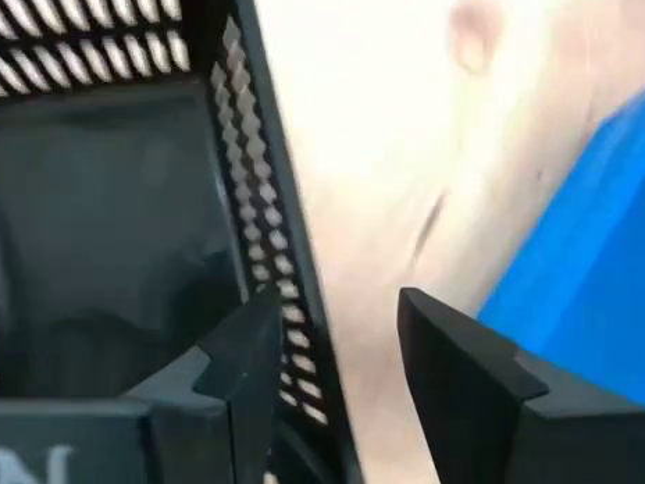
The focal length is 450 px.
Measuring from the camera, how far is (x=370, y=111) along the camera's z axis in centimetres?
18.6

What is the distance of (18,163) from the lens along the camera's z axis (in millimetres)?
151

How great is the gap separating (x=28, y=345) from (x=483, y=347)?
14.4 cm

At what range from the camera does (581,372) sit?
18.5 centimetres

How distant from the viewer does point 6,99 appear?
0.152 meters

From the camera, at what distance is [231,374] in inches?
2.63

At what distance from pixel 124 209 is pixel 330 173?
0.078 meters

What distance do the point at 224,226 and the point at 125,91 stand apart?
63mm

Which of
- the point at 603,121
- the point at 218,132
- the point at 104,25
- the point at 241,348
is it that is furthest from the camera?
the point at 603,121

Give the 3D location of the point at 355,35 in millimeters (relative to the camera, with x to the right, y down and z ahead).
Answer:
(13, -86, 190)

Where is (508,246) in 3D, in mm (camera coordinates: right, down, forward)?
(75, 2, 188)

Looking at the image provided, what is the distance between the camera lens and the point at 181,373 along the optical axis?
0.065 metres

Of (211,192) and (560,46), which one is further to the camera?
(560,46)

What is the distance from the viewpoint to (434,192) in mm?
186

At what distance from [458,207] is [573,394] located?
12.9 centimetres

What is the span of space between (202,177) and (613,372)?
181mm

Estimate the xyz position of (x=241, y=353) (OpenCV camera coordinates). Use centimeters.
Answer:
(-1.4, 1.9, 7.4)

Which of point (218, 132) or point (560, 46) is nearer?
point (218, 132)

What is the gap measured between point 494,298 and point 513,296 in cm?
1.4

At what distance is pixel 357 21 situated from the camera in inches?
7.53

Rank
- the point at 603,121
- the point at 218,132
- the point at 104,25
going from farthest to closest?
the point at 603,121
the point at 218,132
the point at 104,25

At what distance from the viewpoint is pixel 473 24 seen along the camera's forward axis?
203mm

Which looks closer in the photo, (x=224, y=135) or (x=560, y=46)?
(x=224, y=135)
